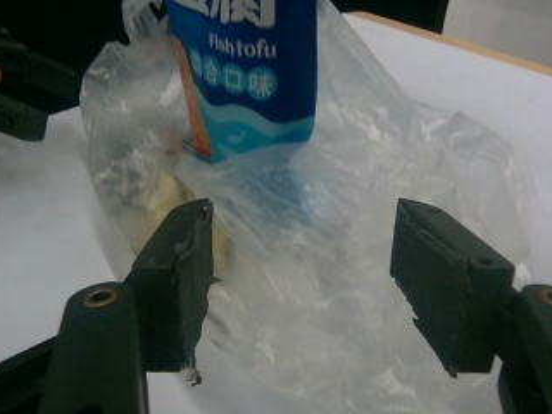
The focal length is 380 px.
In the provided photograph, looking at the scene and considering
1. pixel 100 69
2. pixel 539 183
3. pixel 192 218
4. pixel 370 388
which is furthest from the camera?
pixel 100 69

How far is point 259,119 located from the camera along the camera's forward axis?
0.634 ft

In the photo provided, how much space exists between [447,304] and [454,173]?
206 millimetres

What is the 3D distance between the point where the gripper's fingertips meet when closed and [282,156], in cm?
9.9

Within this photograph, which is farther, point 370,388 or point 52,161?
point 52,161

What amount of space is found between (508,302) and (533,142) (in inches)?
10.84

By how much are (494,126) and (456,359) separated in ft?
0.948

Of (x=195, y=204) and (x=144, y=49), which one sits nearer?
(x=195, y=204)

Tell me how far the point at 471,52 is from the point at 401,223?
0.395 m

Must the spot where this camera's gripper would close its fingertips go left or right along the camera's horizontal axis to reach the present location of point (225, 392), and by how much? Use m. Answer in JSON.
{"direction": "left", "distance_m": 0.031}

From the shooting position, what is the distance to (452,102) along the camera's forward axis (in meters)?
0.337

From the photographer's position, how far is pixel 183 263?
74 mm

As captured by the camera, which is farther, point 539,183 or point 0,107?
point 539,183

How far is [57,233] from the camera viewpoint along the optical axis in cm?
25.5

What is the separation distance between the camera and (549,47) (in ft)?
4.682

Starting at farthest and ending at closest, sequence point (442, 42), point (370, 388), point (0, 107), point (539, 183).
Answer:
1. point (442, 42)
2. point (539, 183)
3. point (0, 107)
4. point (370, 388)

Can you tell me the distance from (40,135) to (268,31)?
0.173 metres

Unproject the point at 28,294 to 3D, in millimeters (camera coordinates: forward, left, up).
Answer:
(222, 149, -52)

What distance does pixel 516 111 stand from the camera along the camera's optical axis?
320 mm

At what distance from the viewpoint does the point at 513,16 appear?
1473 mm

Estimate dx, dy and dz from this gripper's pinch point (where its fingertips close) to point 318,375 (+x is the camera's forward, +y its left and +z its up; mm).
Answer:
(64, -12, -71)

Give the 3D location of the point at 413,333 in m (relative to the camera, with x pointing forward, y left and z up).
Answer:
(0.187, -0.068, -0.063)

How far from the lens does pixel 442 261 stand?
0.079 meters

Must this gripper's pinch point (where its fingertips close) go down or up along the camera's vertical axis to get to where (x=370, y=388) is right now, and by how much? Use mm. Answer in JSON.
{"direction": "down", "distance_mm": 74}

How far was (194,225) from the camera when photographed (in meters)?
0.088

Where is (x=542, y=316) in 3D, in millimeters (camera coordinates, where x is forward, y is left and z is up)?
(61, -43, -18)

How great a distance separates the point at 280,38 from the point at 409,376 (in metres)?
0.164
